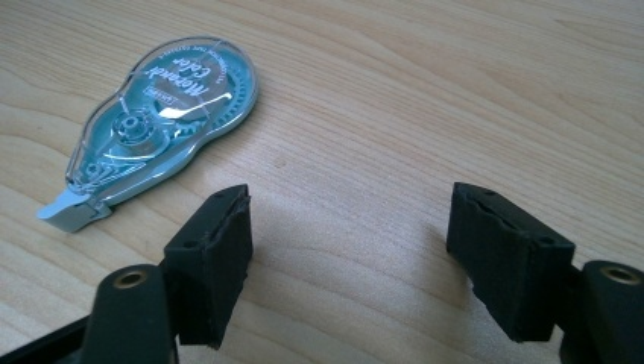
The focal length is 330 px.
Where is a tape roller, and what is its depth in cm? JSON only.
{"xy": [158, 106], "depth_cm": 12.4}
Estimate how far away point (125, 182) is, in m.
0.11
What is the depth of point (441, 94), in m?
0.14
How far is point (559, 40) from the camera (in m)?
0.16
